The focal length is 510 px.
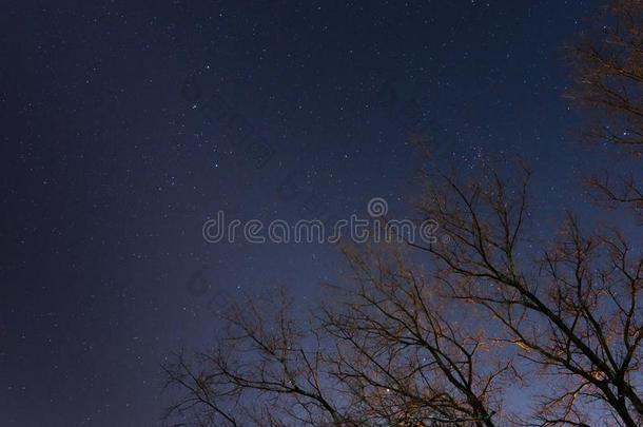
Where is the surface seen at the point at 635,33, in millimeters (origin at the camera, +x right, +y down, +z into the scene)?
(4415, -2537, 7125)

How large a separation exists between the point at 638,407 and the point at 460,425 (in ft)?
7.65

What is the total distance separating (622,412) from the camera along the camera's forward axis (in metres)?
6.44

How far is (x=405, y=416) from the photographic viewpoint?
19.6 ft

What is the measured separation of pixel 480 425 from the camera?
6.54m

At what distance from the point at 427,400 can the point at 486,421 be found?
0.86m

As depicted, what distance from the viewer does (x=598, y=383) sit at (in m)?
6.71

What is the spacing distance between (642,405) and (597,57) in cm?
480

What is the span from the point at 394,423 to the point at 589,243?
3916 millimetres

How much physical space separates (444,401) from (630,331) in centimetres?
288

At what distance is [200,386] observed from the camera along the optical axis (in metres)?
7.86

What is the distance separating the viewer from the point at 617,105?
735cm

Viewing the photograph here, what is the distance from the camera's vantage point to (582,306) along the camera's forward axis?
7199mm

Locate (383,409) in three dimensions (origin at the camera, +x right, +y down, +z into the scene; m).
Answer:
(0.75, 2.39, 6.17)

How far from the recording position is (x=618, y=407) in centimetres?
649

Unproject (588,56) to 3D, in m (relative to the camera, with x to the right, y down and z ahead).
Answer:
(3.93, -2.31, 7.44)

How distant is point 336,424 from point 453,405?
60.0 inches

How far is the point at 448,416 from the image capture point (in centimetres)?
616
